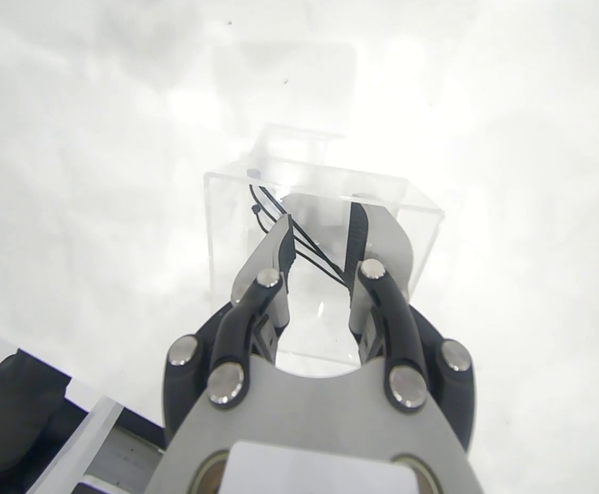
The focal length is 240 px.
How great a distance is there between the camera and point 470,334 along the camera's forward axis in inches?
6.47

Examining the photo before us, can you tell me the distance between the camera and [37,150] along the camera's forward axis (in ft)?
0.464

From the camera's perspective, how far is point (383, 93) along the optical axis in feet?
0.324

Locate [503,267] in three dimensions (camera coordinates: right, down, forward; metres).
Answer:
(0.122, 0.012, 0.135)

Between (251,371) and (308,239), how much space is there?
0.284 feet

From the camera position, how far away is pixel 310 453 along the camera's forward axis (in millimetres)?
52

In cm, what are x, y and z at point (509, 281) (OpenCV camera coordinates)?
(12.9, 2.0, 13.9)

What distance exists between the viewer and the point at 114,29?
0.103 meters

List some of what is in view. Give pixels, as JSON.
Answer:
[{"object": "clear box", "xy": [325, 171]}]

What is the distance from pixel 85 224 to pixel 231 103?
0.127m

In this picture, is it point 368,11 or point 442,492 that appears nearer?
point 442,492

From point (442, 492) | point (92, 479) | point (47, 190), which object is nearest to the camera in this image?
point (442, 492)

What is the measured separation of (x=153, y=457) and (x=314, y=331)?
2.150 feet

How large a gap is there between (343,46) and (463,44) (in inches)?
2.00

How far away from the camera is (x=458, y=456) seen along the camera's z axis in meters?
0.052

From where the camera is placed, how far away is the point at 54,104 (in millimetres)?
126

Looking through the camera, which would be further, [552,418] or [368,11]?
[552,418]

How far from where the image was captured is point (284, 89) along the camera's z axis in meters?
0.105
